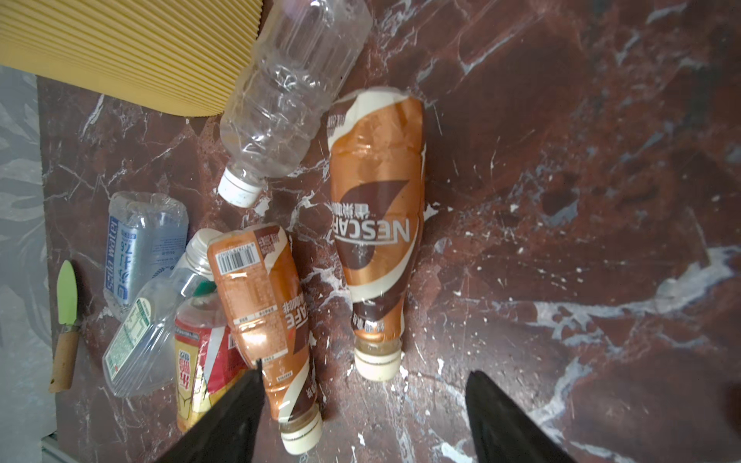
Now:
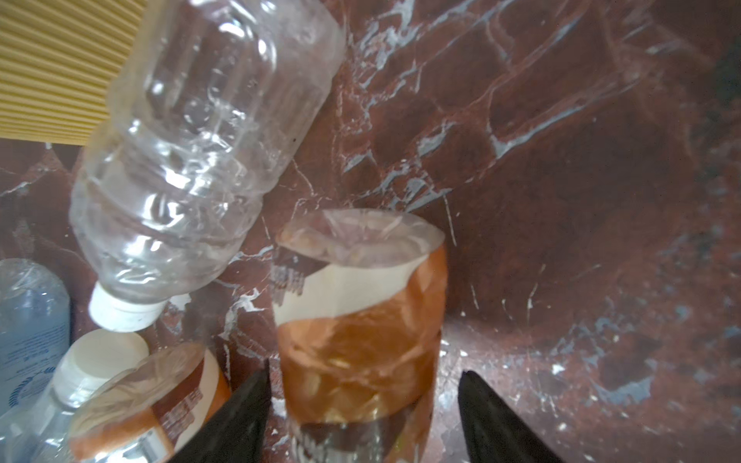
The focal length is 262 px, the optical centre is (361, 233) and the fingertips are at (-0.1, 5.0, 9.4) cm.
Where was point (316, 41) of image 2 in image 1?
[354, 12]
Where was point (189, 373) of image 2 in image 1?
[272, 225]
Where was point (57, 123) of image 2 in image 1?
[206, 96]
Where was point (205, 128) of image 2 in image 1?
[297, 59]
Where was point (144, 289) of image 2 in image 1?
[256, 163]
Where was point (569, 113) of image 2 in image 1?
[506, 39]
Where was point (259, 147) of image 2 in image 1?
[322, 74]
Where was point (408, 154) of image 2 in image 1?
[411, 83]
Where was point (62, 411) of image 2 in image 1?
[192, 273]
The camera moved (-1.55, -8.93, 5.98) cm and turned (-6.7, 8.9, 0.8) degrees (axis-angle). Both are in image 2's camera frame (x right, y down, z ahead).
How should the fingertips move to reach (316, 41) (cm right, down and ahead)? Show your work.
In image 1: (354, 12)
Lens distortion: small, but non-square pixels can throw off triangulation
Depth by eye ≈ 8.5 cm
Right of the camera ≈ -1.5 cm
Down from the camera ≈ -5.8 cm
From the fingertips = (right, down, depth) - fingertips = (-1.5, -5.8, 8.5) - (-0.1, 5.0, 9.4) = (-1.4, -10.8, -0.9) cm
Would the fingertips close on that exact spot? no
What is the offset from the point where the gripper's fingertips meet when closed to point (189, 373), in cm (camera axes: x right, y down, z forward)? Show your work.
In image 1: (272, 225)
Lens distortion: small
Without the rotation = (272, 225) rotated by (6.7, -8.9, -0.8) degrees = (222, 194)
Disparity in y = 194 - 373 = -179 px
Pixels from centre = 194 - 233 = -39 px
Depth = (focal length · move down - pixels from centre · move ahead) / disparity = (262 · (-8.93) - (-39) · 5.98) / (-179) = (-2339.66 - (-233.22)) / (-179) = -2106.44 / (-179) = 11.8 cm
Right of the camera ≈ -7.7 cm
Down from the camera ≈ 5.9 cm
From the fingertips = (right, down, depth) - fingertips = (-7.7, 5.9, 11.8) - (-0.1, 5.0, 9.4) = (-7.6, 0.9, 2.4) cm
Would the fingertips close on that exact spot? no
